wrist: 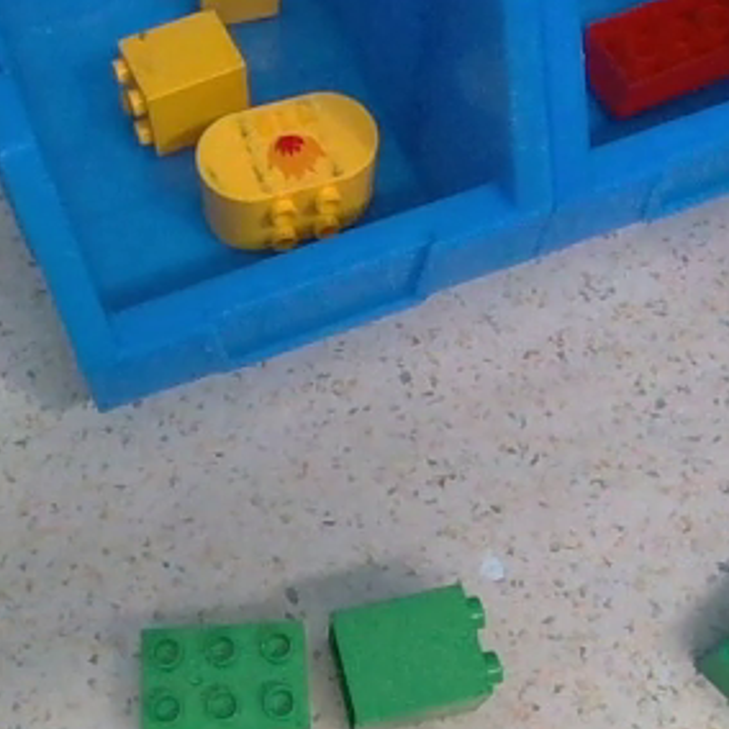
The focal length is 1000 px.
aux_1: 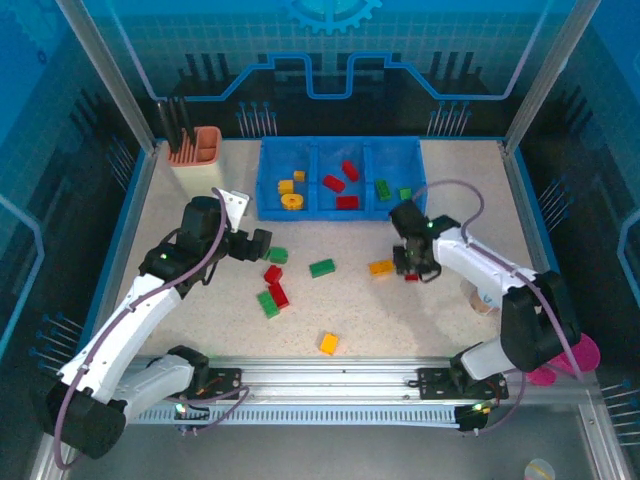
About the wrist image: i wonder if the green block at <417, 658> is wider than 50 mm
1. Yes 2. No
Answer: 2
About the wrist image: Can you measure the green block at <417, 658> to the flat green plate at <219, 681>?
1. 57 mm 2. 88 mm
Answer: 1
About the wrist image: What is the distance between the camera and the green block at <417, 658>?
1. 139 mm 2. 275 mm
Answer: 2
